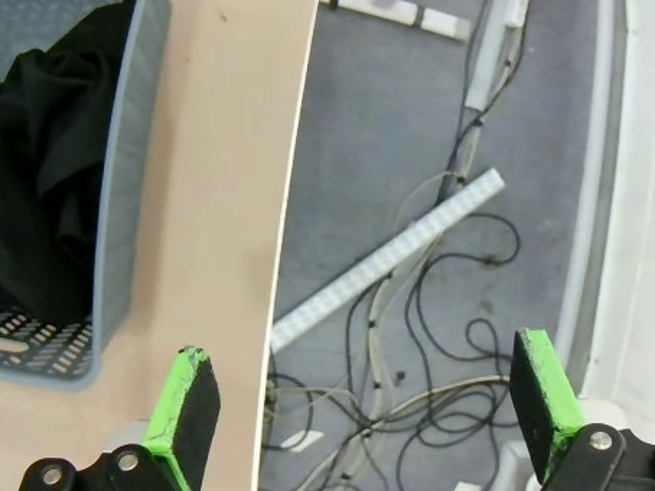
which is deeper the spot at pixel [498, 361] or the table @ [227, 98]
The spot at pixel [498, 361] is more distant.

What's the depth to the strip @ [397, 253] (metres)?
About 1.34 m.

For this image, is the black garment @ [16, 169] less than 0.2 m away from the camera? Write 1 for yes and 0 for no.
0

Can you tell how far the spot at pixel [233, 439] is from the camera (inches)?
Depth: 17 in.

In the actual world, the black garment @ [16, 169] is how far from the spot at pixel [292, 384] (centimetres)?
Just about 112 cm.

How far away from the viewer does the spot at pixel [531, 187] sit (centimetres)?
140 cm from the camera.

